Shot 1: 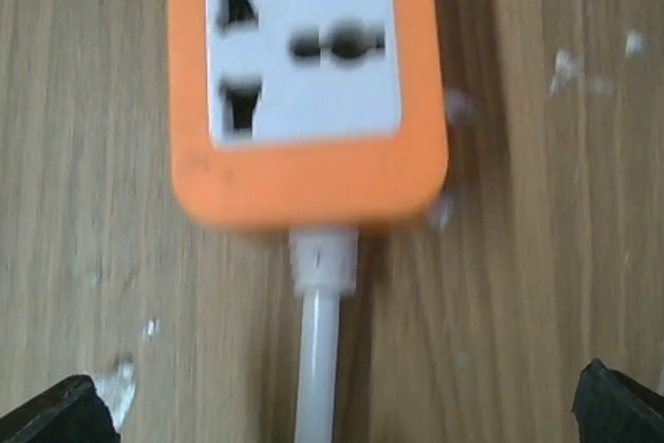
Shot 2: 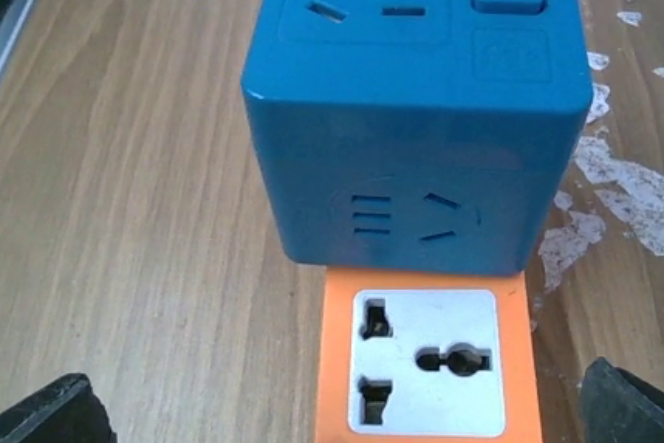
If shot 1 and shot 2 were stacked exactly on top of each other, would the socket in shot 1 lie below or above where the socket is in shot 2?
Above
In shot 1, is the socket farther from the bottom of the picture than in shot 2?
Yes
